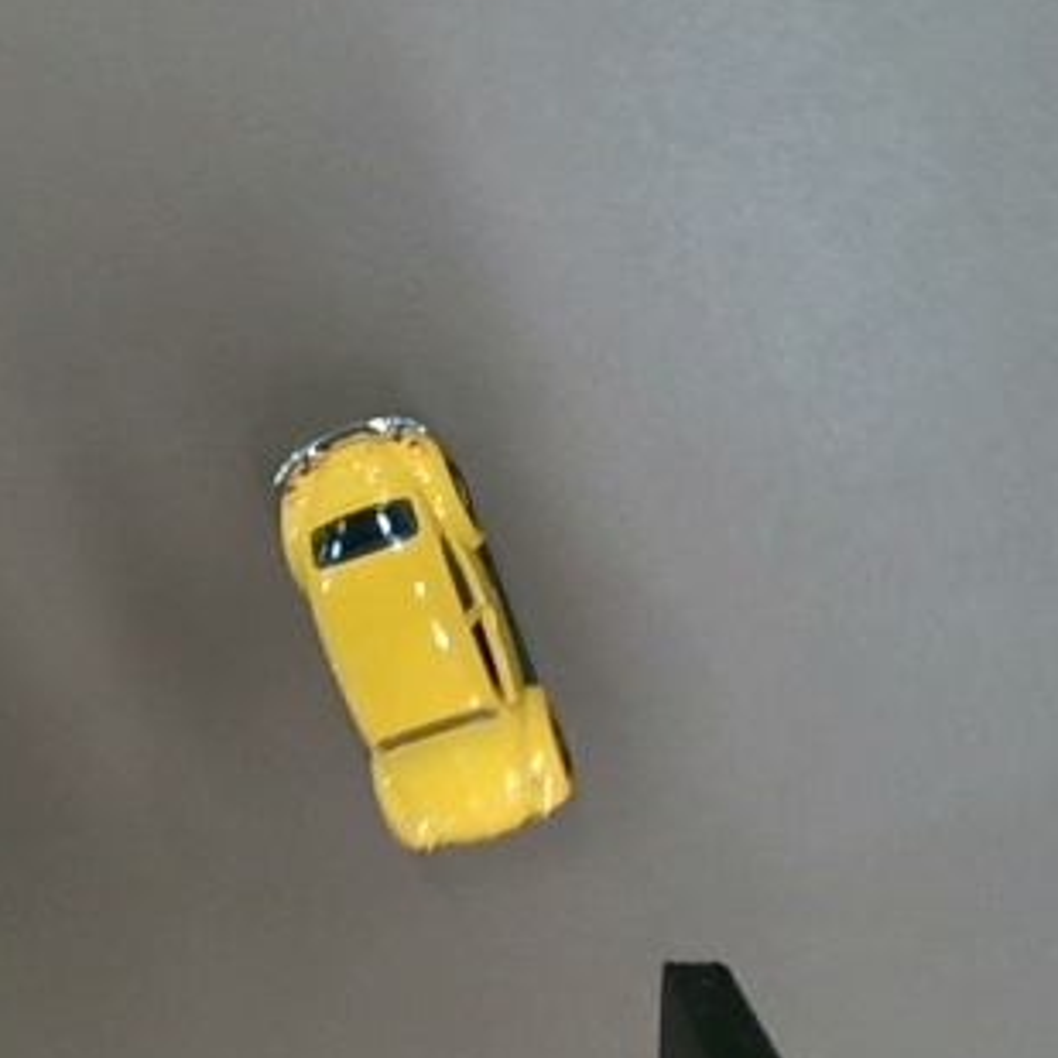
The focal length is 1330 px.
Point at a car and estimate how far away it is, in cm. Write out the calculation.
Position in the image: (388, 556)
Edges: (339, 429), (497, 838)
Size in pixels = sqrt((497 - 339)^2 + (838 - 429)^2) = 438 px
Actual size ≈ 10.7 cm
Distance from the camera = focal length * actual size / size in pixels = 1330 * 10.7 / 438 = 32.5 cm
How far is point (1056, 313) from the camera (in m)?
0.31
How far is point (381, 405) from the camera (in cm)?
33.6
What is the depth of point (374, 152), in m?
0.33
